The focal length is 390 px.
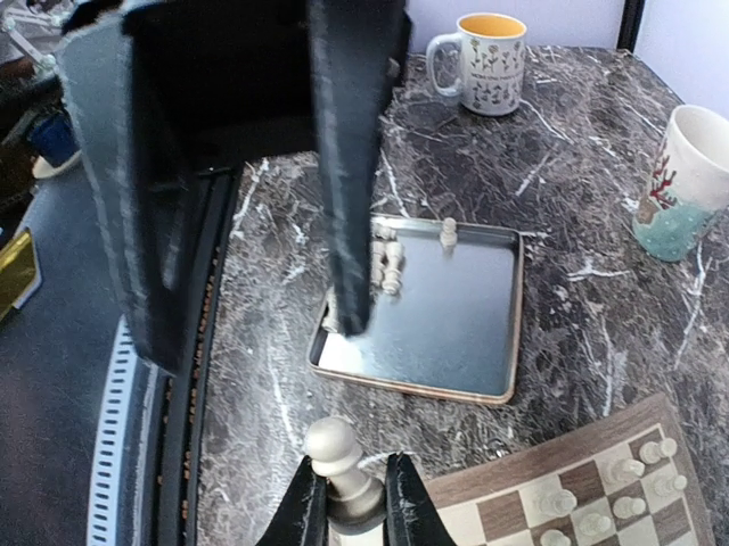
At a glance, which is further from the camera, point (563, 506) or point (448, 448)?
point (448, 448)

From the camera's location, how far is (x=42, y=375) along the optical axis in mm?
360

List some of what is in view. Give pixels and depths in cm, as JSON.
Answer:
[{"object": "cream pawn", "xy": [335, 446], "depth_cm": 7.5}]

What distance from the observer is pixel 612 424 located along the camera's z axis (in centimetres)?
23.0

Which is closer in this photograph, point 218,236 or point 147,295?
point 147,295

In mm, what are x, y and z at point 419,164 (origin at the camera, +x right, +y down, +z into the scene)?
(76, -128, 440)

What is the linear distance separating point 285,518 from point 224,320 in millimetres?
323

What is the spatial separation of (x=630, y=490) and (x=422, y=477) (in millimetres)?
159

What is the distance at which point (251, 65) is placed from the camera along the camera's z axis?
9.7 centimetres

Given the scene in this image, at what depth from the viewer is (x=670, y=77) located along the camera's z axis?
0.49 meters

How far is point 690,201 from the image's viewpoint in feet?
0.80

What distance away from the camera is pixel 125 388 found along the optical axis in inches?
13.27

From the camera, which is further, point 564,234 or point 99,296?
point 99,296

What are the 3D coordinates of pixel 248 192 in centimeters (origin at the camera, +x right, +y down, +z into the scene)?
(-12.9, -9.9, 46.1)

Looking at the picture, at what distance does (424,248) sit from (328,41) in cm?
31.0

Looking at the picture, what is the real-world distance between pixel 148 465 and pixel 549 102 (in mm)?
651

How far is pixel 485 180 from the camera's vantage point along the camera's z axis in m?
0.41

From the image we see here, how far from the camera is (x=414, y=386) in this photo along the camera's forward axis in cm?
30.0
